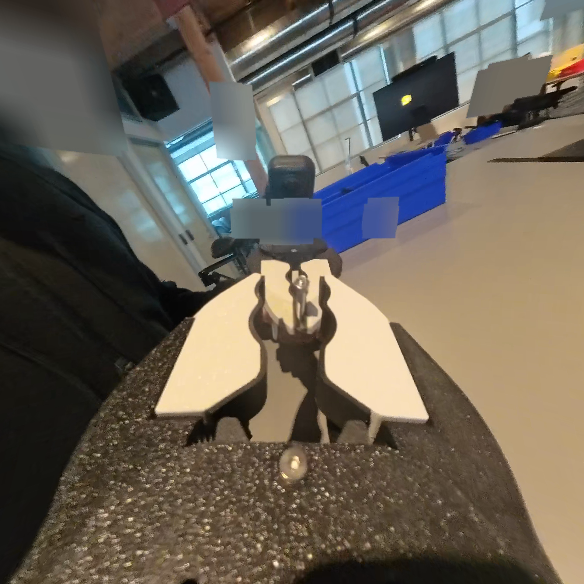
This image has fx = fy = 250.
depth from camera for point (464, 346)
The depth is 21.0 cm.
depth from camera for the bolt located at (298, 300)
The depth is 16.0 cm.
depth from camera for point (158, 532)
The depth is 4.0 cm.
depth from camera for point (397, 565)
The depth is 3.7 cm.
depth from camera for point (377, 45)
The depth is 466.2 cm.
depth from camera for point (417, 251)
The depth is 37.7 cm.
